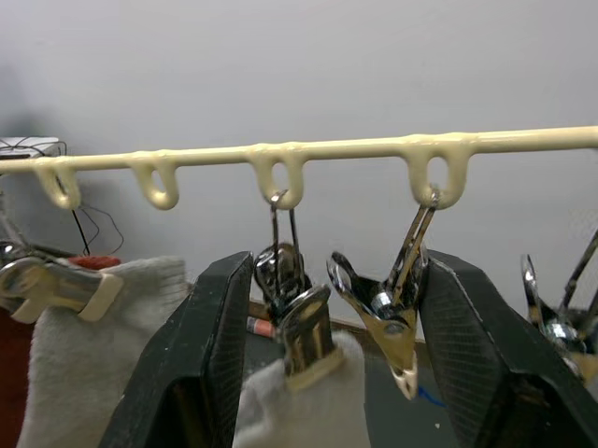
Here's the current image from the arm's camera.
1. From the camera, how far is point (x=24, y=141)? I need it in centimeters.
93.5
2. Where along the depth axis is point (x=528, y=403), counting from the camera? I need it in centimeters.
6.0
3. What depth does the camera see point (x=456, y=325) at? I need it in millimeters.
76
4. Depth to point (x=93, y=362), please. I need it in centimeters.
11.8
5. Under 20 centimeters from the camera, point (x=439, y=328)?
yes
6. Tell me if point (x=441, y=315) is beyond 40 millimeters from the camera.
yes
